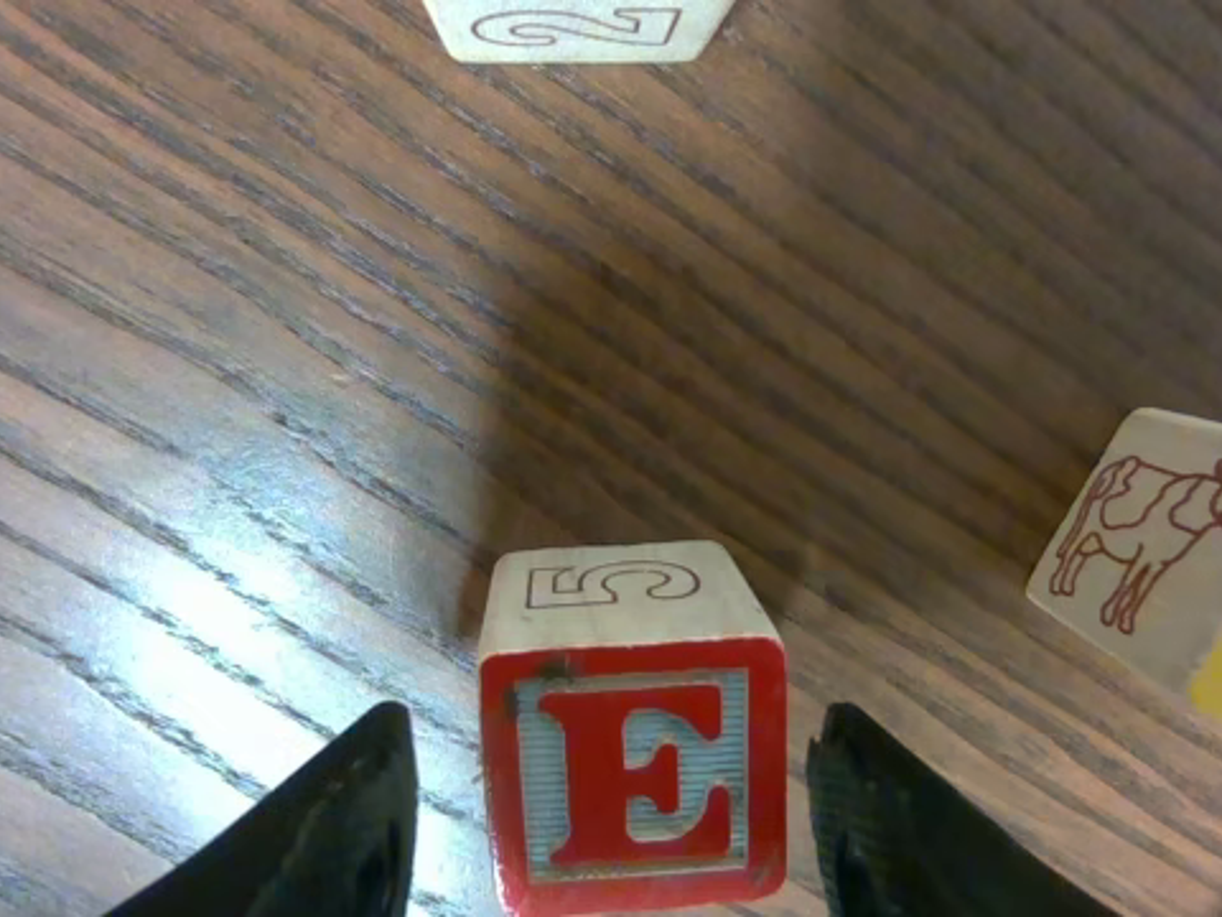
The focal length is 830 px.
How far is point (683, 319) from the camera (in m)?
0.103
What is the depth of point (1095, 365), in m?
0.107
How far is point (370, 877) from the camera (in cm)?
8.1
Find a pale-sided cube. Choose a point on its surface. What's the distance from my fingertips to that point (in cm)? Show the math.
Where the fingertips would meet: at (599, 751), depth ≈ 9.5 cm
Pale-sided cube: at (632, 648), depth ≈ 7.9 cm
Forward = object depth - fingertip depth = 7.9 - 9.5 = -1.6 cm
Right of the fingertips ≈ 0.3 cm
Down from the fingertips ≈ -1.6 cm
Straight-line distance = sqrt(forward^2 + right^2 + down^2) = sqrt((-1.6)^2 + 0.3^2 + (-1.6)^2) = 2.3 cm
